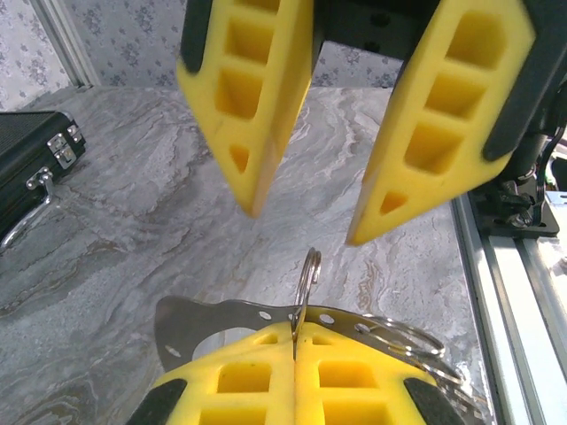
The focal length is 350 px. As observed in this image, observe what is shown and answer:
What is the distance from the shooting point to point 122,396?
248mm

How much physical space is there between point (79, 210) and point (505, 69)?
44.5 cm

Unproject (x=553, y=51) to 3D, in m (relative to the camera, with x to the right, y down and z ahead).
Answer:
(0.053, -0.032, 0.068)

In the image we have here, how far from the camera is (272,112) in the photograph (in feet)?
0.26

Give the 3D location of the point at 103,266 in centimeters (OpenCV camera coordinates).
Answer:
(-18.2, 5.2, 34.0)

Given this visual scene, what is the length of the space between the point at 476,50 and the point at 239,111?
58mm

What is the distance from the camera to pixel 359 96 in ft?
1.86

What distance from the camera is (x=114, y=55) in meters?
0.73

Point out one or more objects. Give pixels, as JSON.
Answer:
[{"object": "keyring", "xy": [307, 274]}]

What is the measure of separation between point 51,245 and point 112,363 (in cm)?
17.3

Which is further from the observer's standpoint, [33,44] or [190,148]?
[33,44]

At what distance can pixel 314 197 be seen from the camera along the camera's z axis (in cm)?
39.2

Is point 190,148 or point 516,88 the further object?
point 190,148

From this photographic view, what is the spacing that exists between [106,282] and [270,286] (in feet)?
0.51

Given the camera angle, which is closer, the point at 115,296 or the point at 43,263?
the point at 115,296

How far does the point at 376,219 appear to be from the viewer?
0.266ft

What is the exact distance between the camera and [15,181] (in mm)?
378

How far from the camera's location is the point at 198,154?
47.5 cm
